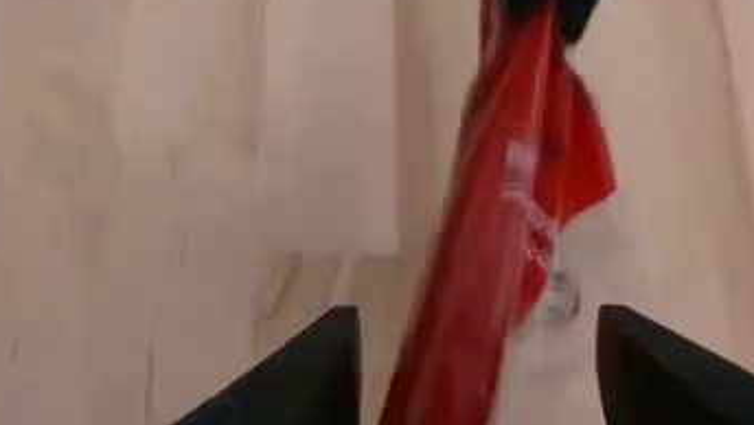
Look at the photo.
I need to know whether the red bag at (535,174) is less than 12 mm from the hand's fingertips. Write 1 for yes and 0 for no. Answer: 0
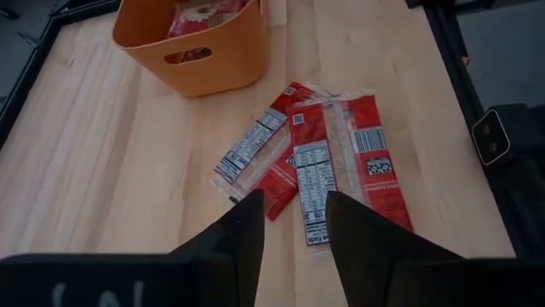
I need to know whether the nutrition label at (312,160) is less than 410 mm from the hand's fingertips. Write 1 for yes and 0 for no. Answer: 1
